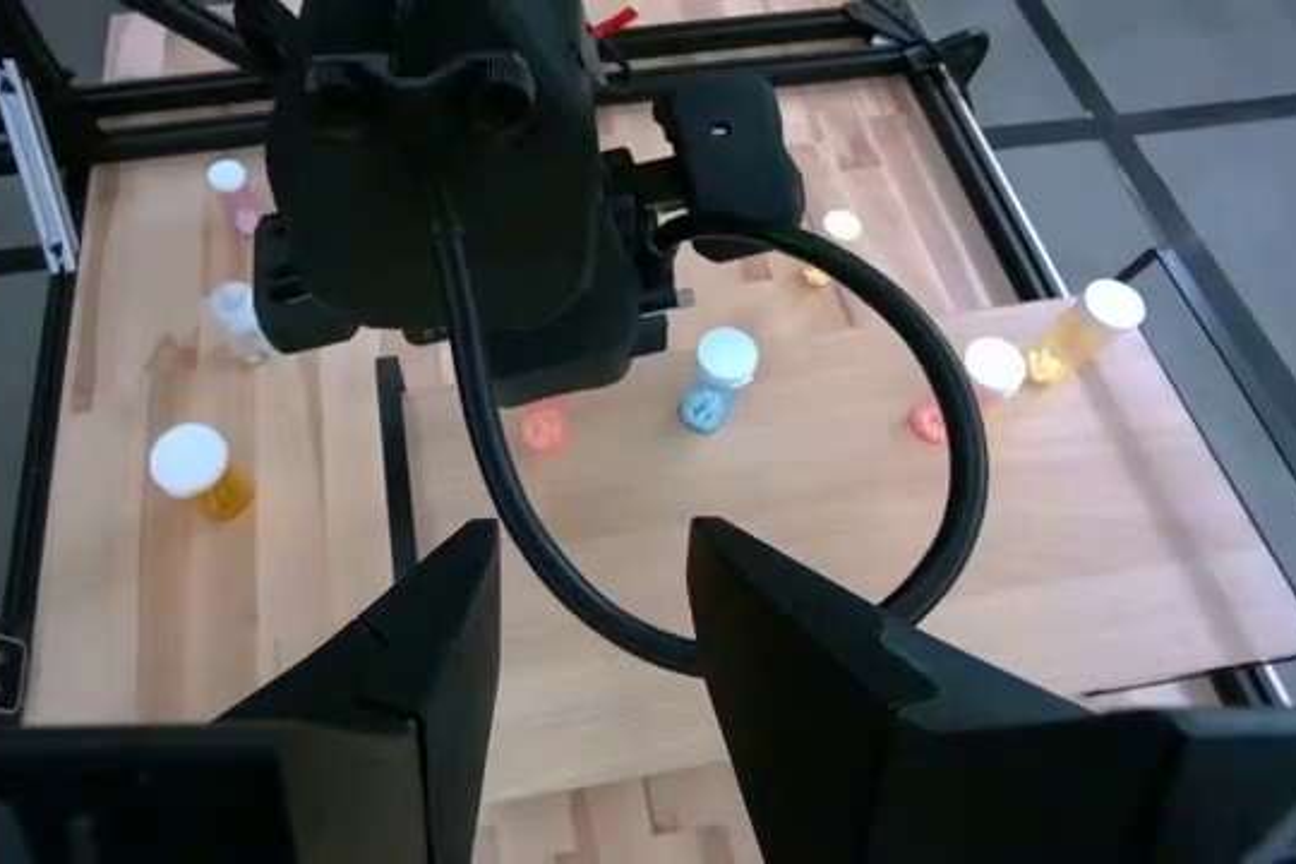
To put the white cap at <188, 457> on the opposite side of the yellow bottle at <1105, 313> in the camera's view, should it be moved right or left?
right
Suppose the yellow bottle at <1105, 313> gets flicked horizontally so it crosses the whole picture before leaving. Does it go left or right?
left
